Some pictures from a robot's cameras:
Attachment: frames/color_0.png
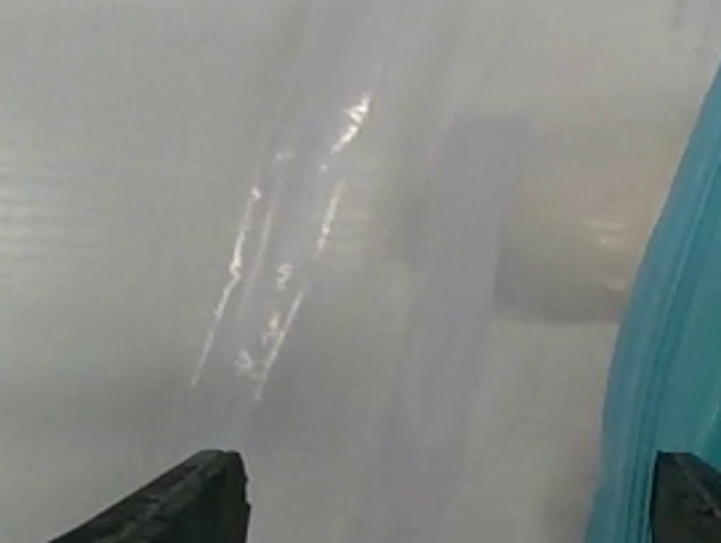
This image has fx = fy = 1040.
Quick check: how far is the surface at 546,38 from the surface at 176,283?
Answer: around 0.136m
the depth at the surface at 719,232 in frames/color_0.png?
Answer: around 0.162m
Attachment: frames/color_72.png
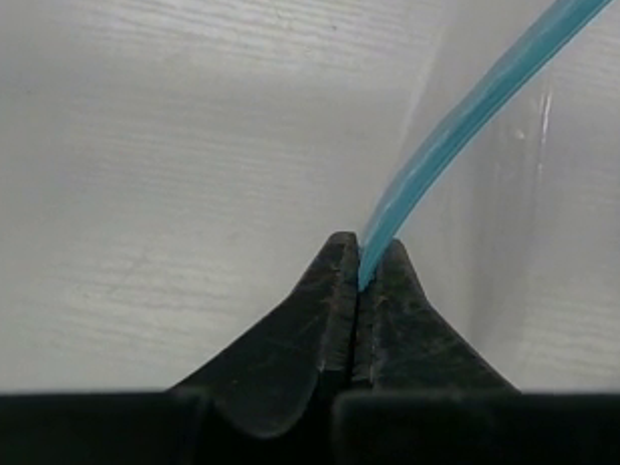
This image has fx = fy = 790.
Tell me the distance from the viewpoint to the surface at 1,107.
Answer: around 0.308m
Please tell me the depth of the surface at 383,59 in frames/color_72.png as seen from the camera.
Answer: around 0.290m
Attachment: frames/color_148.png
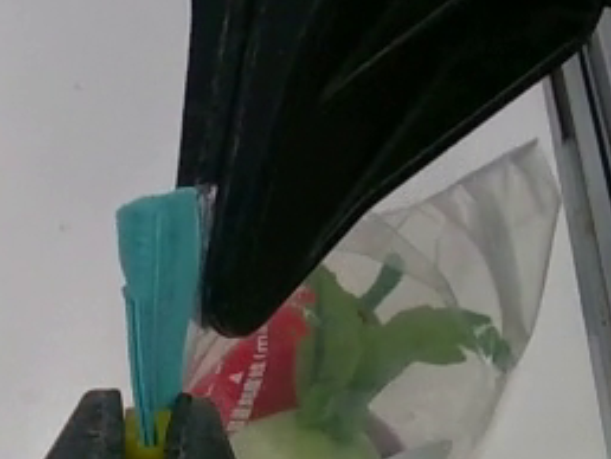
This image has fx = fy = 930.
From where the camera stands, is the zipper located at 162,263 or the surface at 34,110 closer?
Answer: the zipper located at 162,263
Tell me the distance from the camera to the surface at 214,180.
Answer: around 0.137m
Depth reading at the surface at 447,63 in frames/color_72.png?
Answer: around 0.287m
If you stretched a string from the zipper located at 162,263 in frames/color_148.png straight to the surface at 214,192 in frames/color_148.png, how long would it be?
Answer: around 0.014m
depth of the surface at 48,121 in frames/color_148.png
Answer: around 0.466m
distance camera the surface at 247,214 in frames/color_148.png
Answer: around 0.134m
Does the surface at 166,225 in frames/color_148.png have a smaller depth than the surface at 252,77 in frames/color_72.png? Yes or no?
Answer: yes
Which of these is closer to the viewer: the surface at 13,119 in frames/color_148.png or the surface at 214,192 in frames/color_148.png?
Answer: the surface at 214,192 in frames/color_148.png
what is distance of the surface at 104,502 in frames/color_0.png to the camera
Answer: around 0.285m
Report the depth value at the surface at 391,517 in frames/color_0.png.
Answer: around 0.306m
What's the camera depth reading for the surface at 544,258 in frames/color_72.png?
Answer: around 0.299m
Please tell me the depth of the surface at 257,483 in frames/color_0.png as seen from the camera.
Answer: around 0.296m
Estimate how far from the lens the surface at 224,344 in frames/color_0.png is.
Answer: around 0.295m
